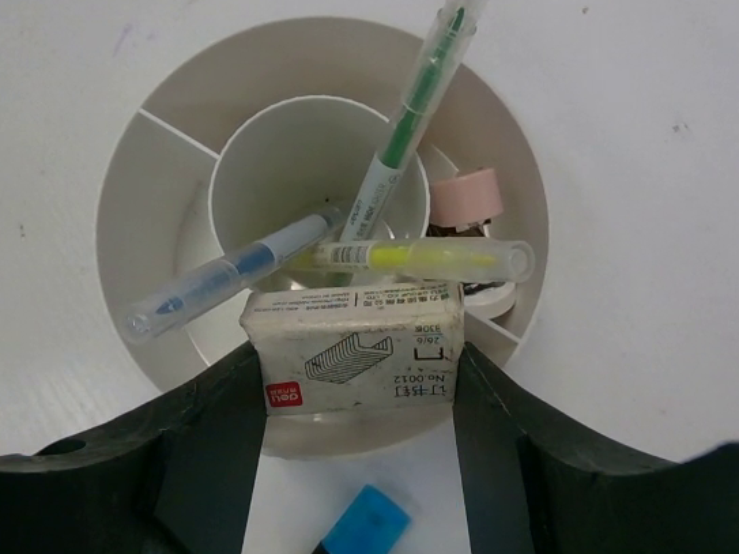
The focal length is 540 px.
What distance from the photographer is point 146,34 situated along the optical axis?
0.282 m

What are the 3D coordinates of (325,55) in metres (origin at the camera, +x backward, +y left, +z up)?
(-0.197, 0.016, 0.082)

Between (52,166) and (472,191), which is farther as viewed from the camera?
(52,166)

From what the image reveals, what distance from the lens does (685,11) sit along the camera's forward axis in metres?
0.291

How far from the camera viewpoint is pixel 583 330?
10.30 inches

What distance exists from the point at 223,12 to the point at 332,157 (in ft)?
0.549

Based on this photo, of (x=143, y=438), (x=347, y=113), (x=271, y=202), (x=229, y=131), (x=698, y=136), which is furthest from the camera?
(x=698, y=136)

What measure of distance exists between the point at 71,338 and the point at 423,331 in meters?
0.205

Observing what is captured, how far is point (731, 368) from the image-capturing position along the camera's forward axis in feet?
0.852

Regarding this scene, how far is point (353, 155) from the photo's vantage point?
168mm

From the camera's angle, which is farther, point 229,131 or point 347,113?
point 229,131

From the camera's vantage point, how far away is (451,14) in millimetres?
116

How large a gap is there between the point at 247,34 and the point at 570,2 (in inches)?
7.81

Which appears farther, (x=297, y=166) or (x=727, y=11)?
(x=727, y=11)

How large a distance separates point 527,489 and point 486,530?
0.033 m

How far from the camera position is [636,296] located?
10.43 inches

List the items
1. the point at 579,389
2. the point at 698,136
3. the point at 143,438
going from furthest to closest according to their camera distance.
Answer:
1. the point at 698,136
2. the point at 579,389
3. the point at 143,438

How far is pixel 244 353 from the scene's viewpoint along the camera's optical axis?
0.418ft

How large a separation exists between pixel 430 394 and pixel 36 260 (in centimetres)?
22.3

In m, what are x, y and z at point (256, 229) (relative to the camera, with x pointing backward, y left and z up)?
(-0.176, 0.037, 0.016)

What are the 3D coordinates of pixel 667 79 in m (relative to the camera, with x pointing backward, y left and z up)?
(-0.284, -0.161, 0.107)

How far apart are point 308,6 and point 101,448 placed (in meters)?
0.272

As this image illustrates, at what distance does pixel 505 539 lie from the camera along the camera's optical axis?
0.261ft
